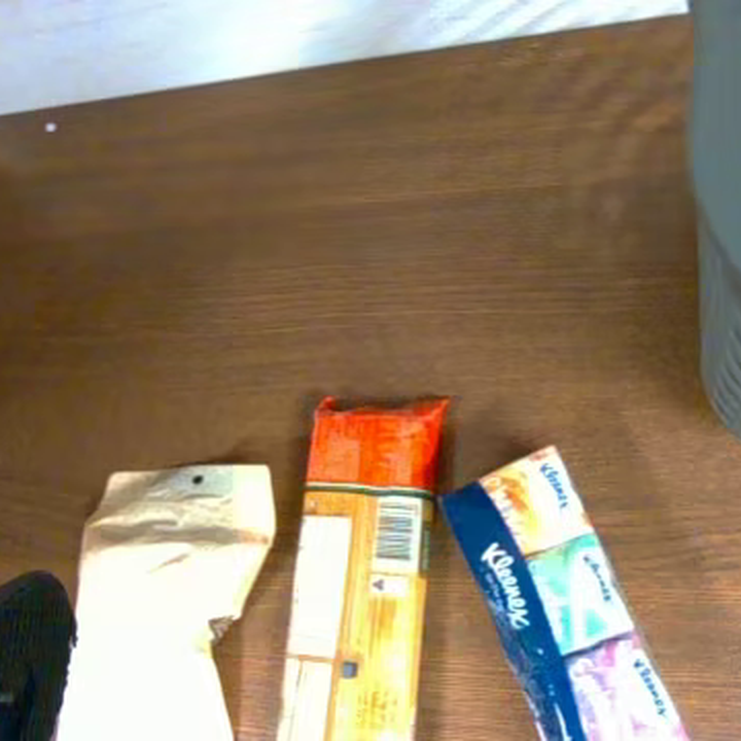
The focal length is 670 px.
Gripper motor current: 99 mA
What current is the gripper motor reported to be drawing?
99 mA
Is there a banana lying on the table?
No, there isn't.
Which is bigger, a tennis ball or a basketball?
A basketball is bigger than a tennis ball.
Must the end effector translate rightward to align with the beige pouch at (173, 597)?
no
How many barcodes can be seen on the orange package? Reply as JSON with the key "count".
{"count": 1}
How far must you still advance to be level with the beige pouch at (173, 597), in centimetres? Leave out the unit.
23.4
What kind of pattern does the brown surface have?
It has a streaky wood-grain pattern.
